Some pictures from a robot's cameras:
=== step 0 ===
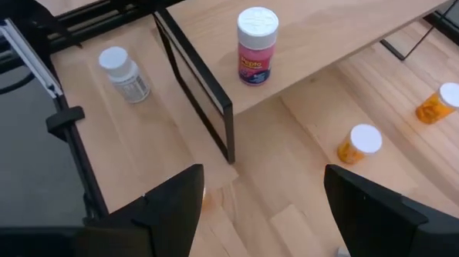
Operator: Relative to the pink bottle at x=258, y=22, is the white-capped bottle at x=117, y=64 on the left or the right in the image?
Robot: left
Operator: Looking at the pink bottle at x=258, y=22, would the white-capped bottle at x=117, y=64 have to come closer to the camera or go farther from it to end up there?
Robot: closer
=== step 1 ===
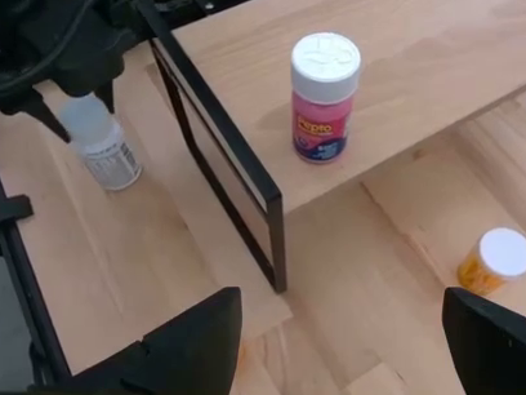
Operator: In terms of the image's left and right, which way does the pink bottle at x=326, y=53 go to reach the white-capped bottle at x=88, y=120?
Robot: left
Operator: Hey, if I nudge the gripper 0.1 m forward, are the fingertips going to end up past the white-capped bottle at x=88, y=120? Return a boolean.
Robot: false
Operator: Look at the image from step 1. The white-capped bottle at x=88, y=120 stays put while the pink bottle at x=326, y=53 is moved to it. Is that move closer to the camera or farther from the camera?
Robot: farther
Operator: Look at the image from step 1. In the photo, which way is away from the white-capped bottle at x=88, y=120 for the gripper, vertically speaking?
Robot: down
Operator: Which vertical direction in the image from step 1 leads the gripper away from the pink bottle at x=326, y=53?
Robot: down
